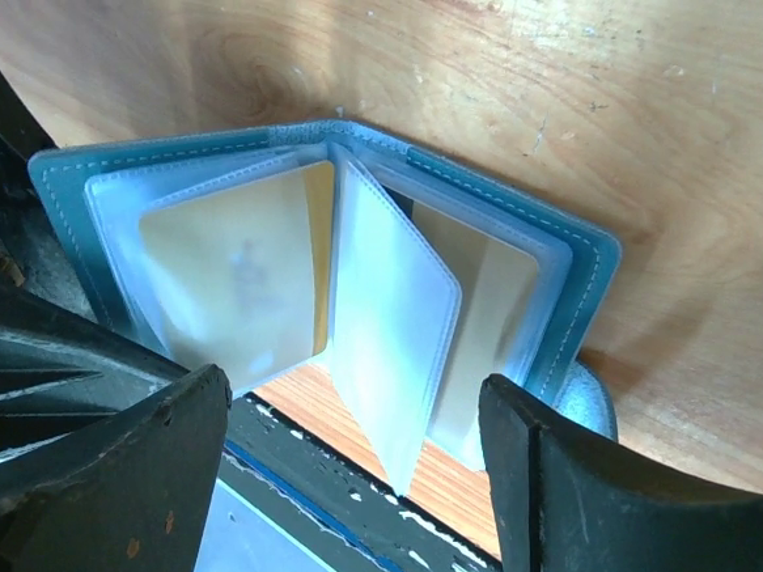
Should the TCP slide left or right to align with the card holder at (x=443, y=284)?
=> Right
